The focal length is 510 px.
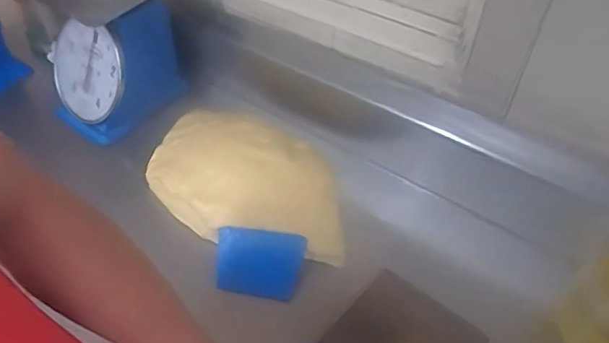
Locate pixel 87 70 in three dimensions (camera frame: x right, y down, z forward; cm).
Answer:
(-42.3, -19.7, 97.0)

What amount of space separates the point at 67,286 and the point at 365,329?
39.2 cm

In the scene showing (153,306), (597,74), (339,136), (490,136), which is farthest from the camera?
(339,136)

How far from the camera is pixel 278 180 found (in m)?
0.79

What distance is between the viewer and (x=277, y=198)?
776 millimetres

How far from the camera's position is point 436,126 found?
79.3 cm

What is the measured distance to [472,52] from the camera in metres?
0.77

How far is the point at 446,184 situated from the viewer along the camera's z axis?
2.784 ft

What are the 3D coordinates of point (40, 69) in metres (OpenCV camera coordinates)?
(-0.624, -0.240, 1.165)

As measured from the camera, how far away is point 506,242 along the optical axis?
32.86 inches

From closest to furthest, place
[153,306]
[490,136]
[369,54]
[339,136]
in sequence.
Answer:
1. [153,306]
2. [490,136]
3. [369,54]
4. [339,136]

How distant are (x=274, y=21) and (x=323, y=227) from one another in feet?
1.35

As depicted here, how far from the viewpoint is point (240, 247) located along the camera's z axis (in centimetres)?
75.6

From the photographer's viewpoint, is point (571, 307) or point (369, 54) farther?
point (369, 54)

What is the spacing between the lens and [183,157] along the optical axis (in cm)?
85.0

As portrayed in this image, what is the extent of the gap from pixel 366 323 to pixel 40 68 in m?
0.97

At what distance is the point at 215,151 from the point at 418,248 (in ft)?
1.31

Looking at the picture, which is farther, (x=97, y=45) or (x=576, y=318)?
(x=97, y=45)

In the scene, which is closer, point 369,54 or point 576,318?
point 576,318

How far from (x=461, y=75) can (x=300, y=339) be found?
515 millimetres

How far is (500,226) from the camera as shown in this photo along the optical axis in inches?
32.59

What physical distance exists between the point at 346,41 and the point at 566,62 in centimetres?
32.4

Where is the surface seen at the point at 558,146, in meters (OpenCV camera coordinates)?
(0.335, -0.031, 0.728)
